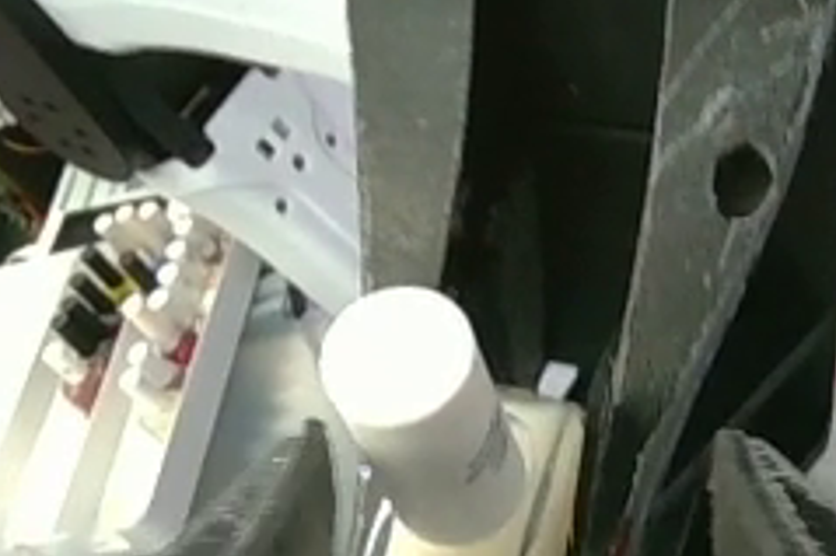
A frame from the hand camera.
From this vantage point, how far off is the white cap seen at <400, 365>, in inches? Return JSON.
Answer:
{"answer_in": 5.4}
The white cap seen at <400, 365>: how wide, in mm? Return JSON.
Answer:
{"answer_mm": 15}
